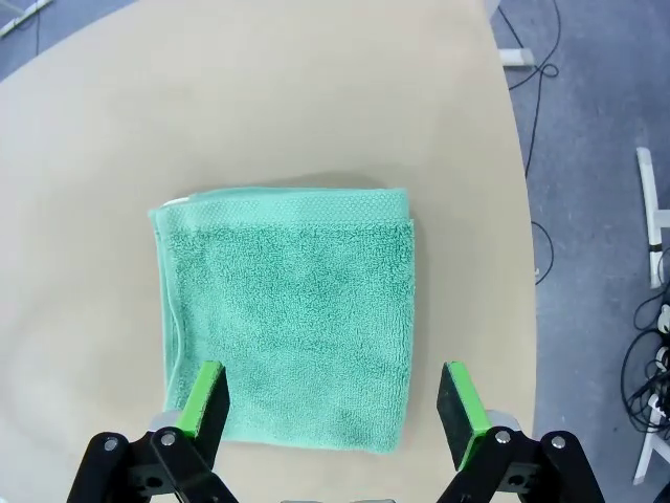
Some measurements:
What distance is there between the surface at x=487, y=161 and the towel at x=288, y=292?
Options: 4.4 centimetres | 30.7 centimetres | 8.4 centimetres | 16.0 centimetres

16.0 centimetres

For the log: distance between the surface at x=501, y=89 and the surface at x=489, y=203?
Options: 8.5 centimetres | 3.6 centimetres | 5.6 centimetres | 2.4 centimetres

8.5 centimetres

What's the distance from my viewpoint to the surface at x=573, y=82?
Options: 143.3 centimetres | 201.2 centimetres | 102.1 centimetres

102.1 centimetres

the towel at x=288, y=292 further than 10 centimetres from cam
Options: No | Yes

Yes

